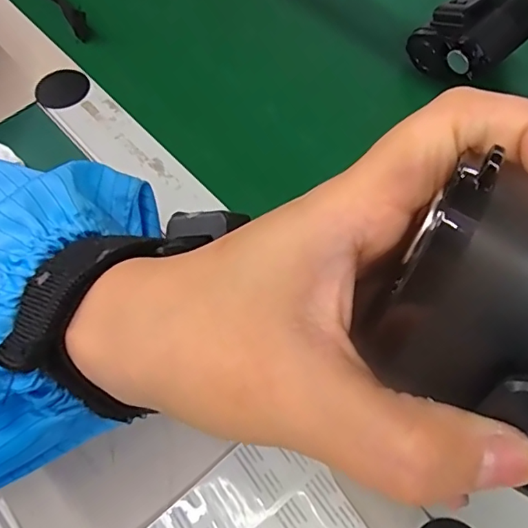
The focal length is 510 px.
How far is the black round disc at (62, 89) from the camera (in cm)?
37.0
